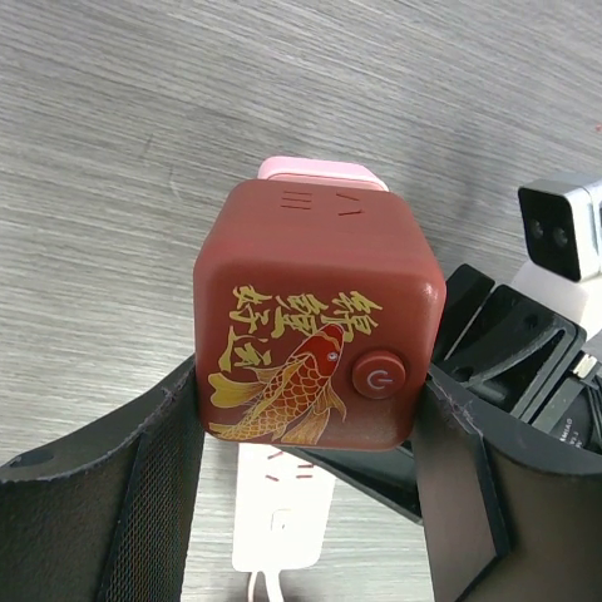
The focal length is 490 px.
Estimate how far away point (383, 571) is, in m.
0.339
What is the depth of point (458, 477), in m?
0.095
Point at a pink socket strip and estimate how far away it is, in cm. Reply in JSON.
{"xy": [277, 168], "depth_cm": 17.5}
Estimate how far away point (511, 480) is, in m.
0.071
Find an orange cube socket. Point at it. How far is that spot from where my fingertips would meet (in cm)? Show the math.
Where the fingertips would meet: at (313, 364), depth ≈ 14.9 cm
Orange cube socket: at (319, 287), depth ≈ 10.3 cm
Forward = object depth - fingertip depth = 10.3 - 14.9 = -4.6 cm
Right of the fingertips ≈ 0.2 cm
Down from the fingertips ≈ -2.2 cm
Straight-line distance = √(forward² + right² + down²) = √((-4.6)² + 0.2² + (-2.2)²) = 5.1 cm
